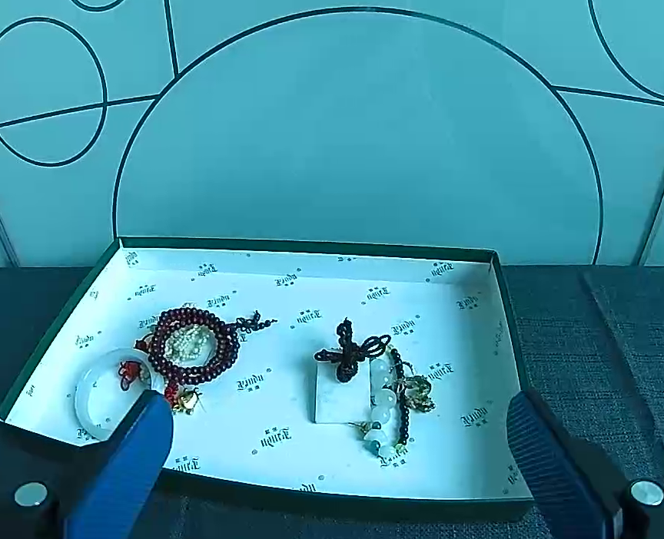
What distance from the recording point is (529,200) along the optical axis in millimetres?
406

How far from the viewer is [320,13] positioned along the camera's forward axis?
31.6 cm

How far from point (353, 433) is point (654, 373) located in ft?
0.762

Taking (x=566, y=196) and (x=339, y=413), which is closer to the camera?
(x=339, y=413)

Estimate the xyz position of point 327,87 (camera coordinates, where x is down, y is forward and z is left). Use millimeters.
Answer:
(-143, 352, 4)

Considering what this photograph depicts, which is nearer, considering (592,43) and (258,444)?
(258,444)

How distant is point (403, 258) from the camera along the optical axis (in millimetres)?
371

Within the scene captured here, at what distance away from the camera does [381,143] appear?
38.0cm

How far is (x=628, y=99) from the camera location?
338 mm

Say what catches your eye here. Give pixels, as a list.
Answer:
- pale jade bangle (97, 402)
- dark red bead bracelet (197, 345)
- light bead string (384, 409)

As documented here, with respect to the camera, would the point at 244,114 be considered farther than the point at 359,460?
Yes

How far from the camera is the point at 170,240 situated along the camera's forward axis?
394mm

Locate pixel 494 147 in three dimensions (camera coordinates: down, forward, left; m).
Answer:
(-0.104, 0.376, -0.137)

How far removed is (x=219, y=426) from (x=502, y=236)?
30.6 centimetres

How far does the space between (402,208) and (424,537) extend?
10.95 inches

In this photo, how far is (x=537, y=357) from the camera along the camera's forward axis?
317 millimetres

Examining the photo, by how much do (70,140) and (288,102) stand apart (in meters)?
0.209

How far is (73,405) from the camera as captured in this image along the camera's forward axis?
29.1cm
